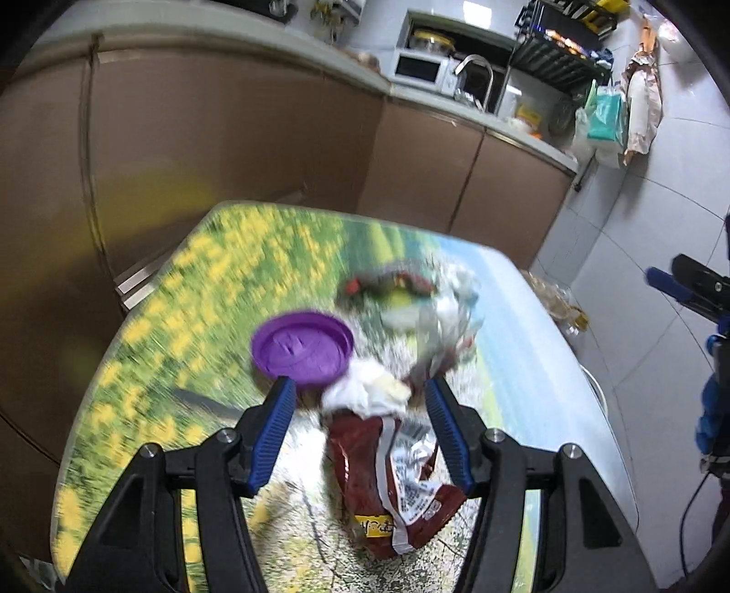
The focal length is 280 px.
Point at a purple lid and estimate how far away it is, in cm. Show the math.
Position in the image: (308, 346)
Edges: (254, 333), (348, 360)
Size in pixels = sqrt((348 - 254)^2 + (360 - 333)^2) = 98 px
True size ≈ 8.5 cm
Distance = focal length * true size / size in pixels = 280 * 8.5 / 98 = 24.3 cm
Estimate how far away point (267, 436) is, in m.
0.080
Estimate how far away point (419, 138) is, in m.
1.048
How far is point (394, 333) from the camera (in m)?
0.295
